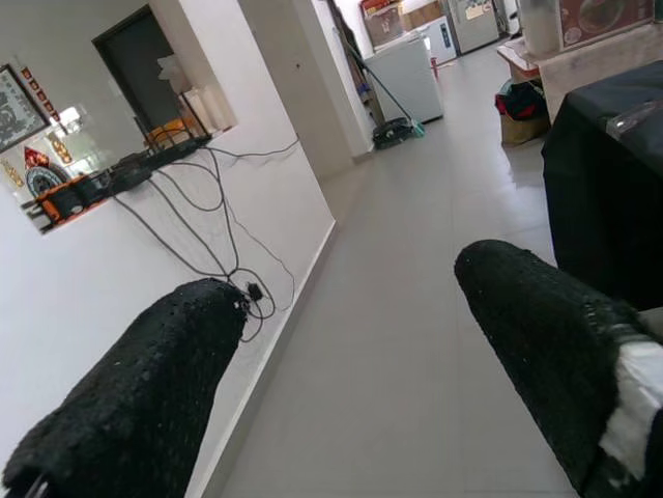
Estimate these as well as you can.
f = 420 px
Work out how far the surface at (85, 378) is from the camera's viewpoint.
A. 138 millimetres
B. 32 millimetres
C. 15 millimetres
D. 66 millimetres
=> D.
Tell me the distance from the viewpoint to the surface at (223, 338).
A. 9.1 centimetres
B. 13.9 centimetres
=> A.
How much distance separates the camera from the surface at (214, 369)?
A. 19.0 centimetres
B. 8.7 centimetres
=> B.
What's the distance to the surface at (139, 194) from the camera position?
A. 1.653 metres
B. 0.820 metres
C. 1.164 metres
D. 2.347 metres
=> C.
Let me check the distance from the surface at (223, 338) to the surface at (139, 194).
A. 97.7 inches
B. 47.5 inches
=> B.
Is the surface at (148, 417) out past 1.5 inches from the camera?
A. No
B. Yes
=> B.
